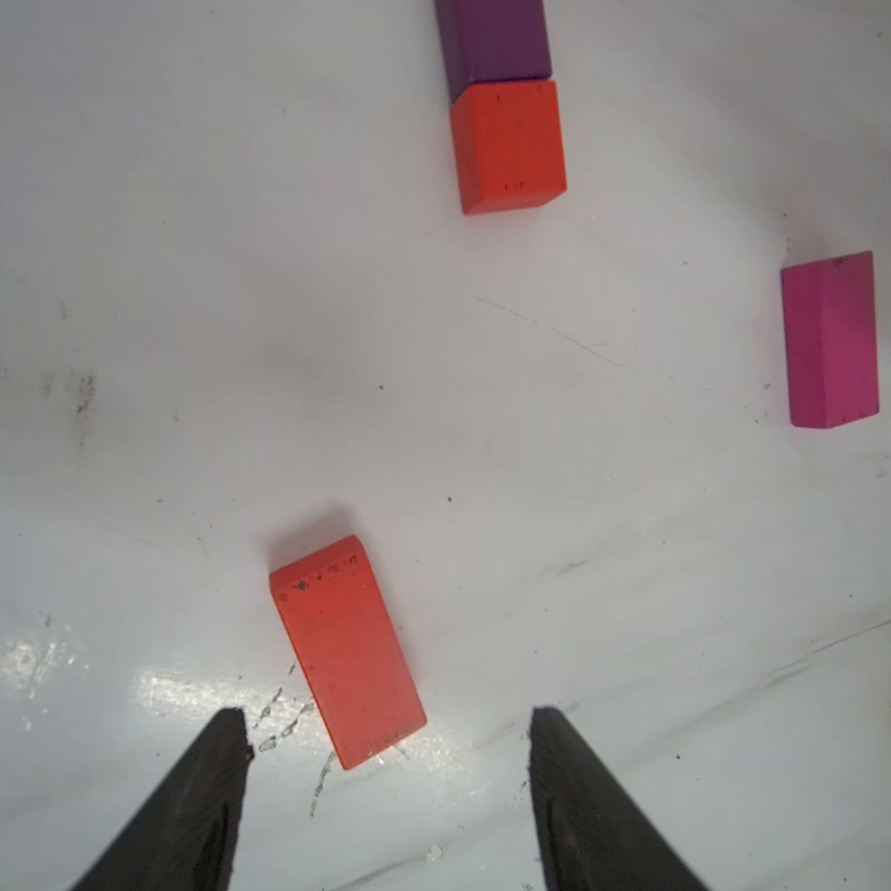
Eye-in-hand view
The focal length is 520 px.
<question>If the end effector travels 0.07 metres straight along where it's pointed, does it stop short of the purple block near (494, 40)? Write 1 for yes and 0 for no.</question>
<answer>1</answer>
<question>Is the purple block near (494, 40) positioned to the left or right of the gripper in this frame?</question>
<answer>right</answer>
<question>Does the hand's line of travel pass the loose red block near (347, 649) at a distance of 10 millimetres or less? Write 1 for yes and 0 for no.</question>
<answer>0</answer>
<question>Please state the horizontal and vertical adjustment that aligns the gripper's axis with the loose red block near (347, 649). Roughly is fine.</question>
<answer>left 1 centimetre, down 3 centimetres</answer>
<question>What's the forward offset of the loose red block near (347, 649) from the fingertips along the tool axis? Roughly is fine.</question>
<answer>about 5 centimetres</answer>
